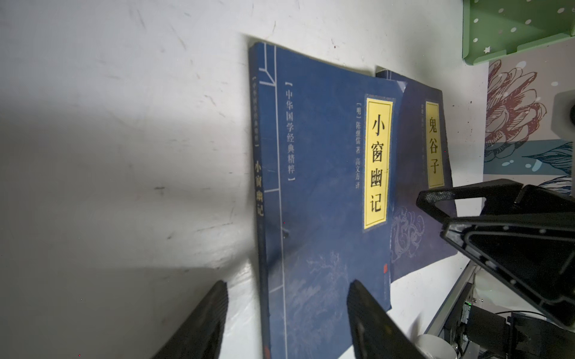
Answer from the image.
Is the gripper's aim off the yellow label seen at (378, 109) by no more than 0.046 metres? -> Nope
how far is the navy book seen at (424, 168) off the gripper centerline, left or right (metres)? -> 0.153 to the right
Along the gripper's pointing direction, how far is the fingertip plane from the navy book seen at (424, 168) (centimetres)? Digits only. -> 13.7
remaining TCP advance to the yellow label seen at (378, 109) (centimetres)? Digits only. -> 9.4
